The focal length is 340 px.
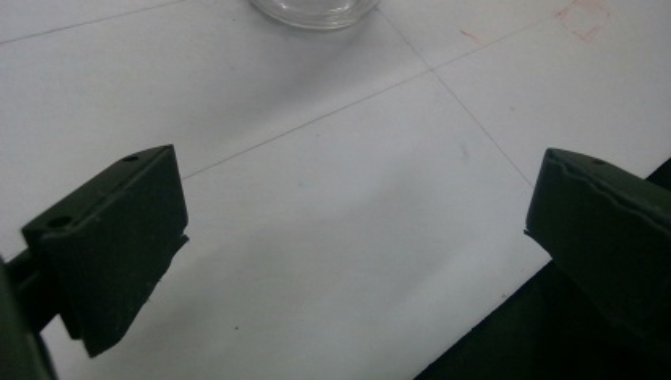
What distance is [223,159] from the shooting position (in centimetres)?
14.1

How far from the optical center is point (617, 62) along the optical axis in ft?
0.703

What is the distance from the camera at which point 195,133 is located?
143 mm

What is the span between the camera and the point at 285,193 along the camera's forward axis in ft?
0.456

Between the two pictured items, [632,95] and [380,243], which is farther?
[632,95]

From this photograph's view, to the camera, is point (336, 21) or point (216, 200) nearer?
point (216, 200)

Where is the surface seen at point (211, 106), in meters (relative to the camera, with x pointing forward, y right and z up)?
(0.150, -0.055, 0.037)

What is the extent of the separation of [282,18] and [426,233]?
0.131m

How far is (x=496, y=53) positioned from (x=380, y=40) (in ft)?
0.228

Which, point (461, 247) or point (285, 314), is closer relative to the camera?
point (285, 314)

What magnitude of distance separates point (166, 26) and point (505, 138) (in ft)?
0.575

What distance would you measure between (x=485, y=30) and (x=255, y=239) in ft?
0.593

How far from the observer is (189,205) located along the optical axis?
0.427 ft

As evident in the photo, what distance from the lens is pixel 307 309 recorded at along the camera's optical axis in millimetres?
122

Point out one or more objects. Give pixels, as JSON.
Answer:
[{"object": "glass jar", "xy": [317, 11]}]

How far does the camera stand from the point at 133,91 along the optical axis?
147 millimetres

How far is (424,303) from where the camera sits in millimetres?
130

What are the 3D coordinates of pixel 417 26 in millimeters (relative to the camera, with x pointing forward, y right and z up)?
(195, 46, 94)
